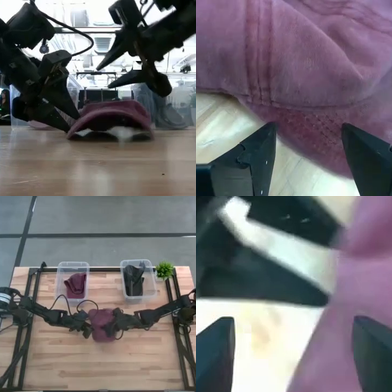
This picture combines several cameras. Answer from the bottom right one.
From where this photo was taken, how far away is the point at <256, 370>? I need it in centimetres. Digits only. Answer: 25.8
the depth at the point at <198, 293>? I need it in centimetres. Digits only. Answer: 17.7
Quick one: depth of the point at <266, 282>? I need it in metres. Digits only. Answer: 0.175
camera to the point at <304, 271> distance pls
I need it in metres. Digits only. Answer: 0.247
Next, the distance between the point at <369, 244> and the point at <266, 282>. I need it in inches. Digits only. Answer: 2.4
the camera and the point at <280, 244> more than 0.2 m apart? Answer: yes
